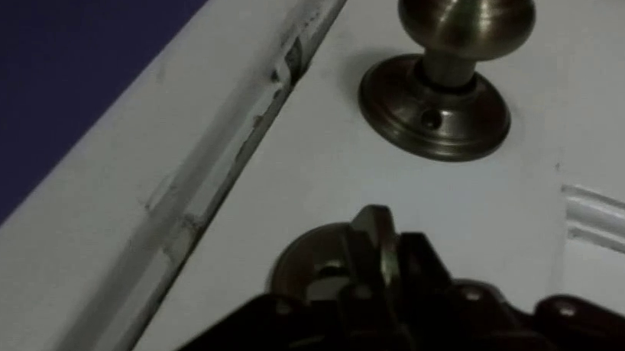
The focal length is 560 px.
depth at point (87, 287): 155 millimetres.
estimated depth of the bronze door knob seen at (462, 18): 213 millimetres.
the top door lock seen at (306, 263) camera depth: 185 millimetres.
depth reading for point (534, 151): 254 millimetres.
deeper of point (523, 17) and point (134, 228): Point (523, 17).
